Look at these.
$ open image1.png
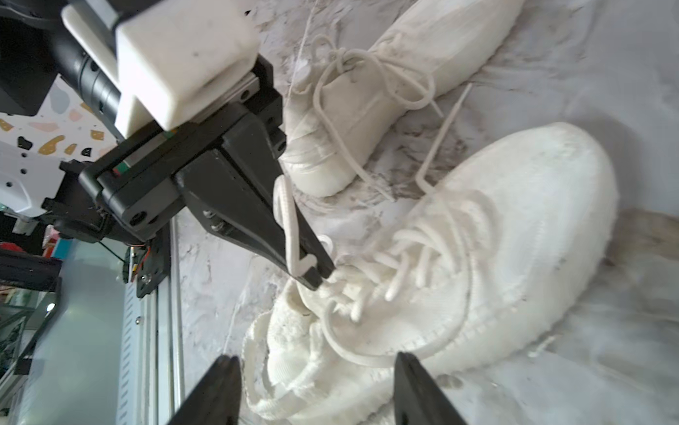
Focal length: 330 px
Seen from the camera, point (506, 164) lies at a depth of 18.8 centimeters.
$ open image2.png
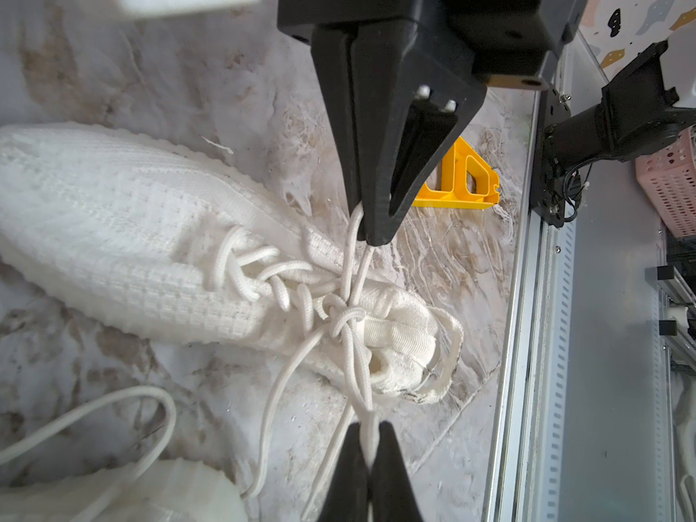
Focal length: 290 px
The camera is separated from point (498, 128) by 34.9 centimeters.
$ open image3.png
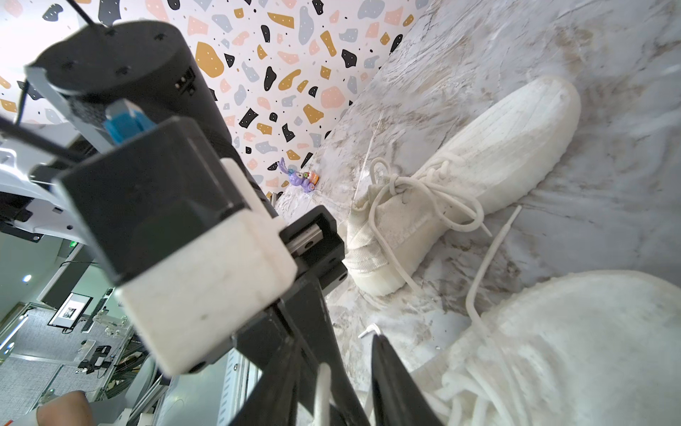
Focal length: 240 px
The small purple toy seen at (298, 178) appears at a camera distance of 51.0 centimeters.
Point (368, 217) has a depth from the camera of 23.6 centimeters.
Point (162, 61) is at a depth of 9.5 centimeters.
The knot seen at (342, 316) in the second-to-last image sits 12.9 centimeters from the camera.
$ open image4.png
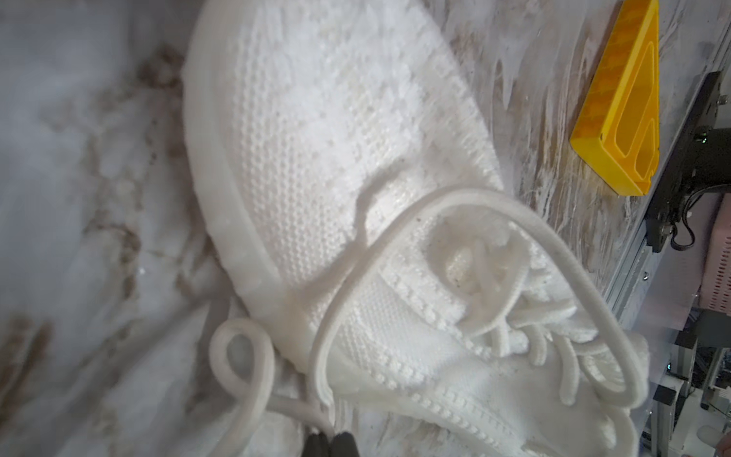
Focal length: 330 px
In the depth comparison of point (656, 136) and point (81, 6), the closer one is point (81, 6).
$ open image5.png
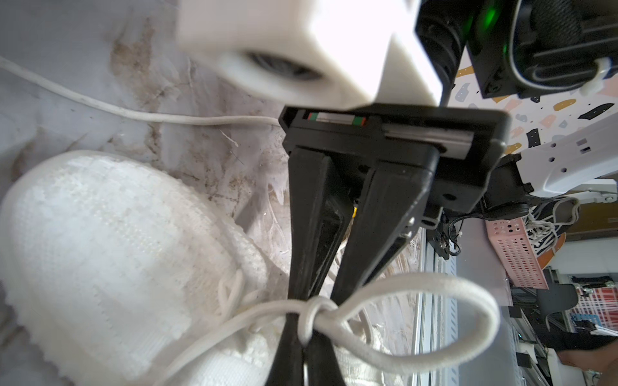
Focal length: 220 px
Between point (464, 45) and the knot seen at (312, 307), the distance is 15.4 centimeters.
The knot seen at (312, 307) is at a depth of 8.1 centimeters.
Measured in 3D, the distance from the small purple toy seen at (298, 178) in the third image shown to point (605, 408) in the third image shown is 47.4 centimeters.
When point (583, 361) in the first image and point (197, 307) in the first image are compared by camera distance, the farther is point (197, 307) in the first image.
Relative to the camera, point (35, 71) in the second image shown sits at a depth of 15.4 centimeters.
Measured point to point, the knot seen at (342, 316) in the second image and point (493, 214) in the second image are 26.3 centimeters apart.
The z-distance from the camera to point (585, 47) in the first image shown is 21.3 centimeters.
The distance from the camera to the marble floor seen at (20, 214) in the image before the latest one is 5.8 centimeters.
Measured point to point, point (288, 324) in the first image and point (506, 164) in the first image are 15.3 centimeters apart.
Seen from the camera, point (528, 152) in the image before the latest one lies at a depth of 19.3 centimeters.
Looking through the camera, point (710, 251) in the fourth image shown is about 70.8 centimeters away.
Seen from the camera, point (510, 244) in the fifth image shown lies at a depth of 63.7 centimeters.
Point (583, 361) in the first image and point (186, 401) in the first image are 18.2 centimeters apart.
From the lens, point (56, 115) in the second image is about 15.5 centimeters away.
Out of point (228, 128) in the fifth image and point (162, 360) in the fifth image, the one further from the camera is point (228, 128) in the fifth image.
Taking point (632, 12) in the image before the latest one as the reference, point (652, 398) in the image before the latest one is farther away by 41.2 centimeters.
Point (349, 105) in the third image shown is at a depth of 63.9 centimeters.
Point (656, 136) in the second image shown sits 28.8 centimeters from the camera.
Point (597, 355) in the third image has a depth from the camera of 11.0 centimeters.
